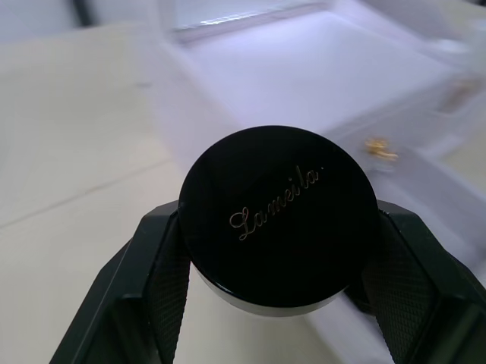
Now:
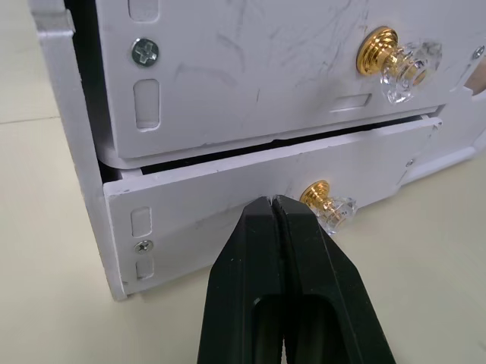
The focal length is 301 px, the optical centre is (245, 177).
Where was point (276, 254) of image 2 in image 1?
on the gripper
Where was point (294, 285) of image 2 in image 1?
on the gripper
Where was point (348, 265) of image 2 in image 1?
on the gripper
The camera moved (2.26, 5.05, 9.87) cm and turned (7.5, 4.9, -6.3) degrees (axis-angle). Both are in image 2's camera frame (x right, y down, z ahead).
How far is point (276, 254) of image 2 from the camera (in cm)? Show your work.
Same point in image 1: it moves with the camera, so can't triangulate
Estimated depth: about 6.7 cm
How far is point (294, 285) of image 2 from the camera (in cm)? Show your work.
Same point in image 1: it moves with the camera, so can't triangulate
Estimated depth: about 6.1 cm
